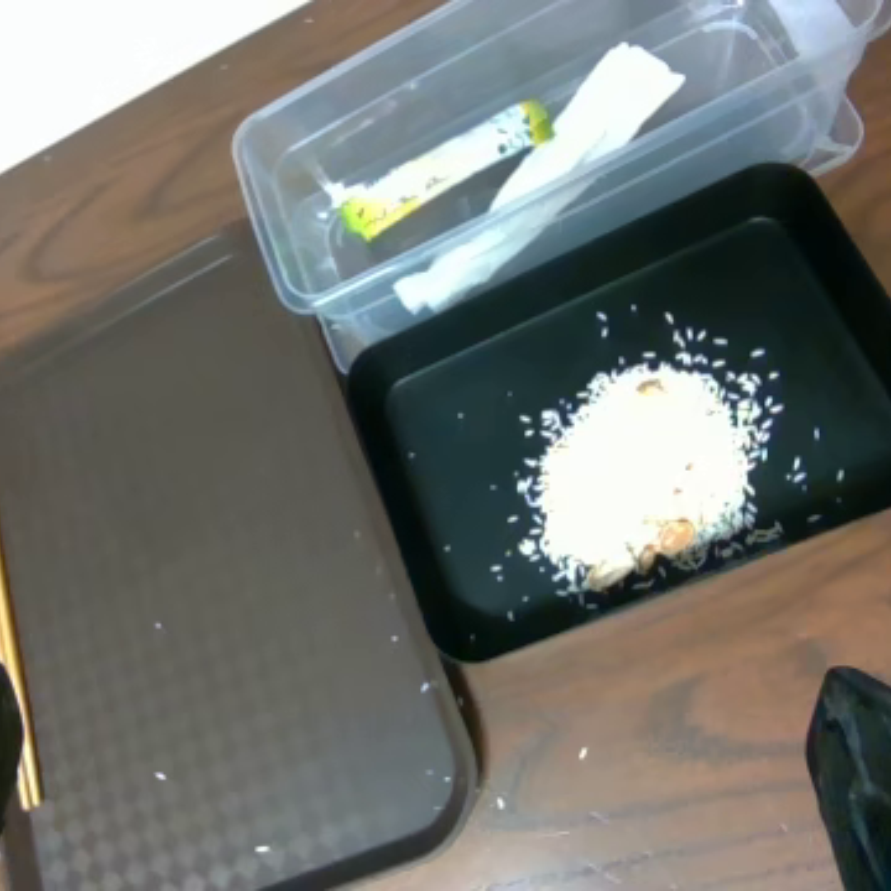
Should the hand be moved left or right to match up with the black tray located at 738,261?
Right
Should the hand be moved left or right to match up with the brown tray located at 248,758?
Left
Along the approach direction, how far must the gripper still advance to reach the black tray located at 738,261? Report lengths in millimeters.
About 376 mm
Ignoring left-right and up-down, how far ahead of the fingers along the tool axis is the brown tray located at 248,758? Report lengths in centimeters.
About 27.2 cm
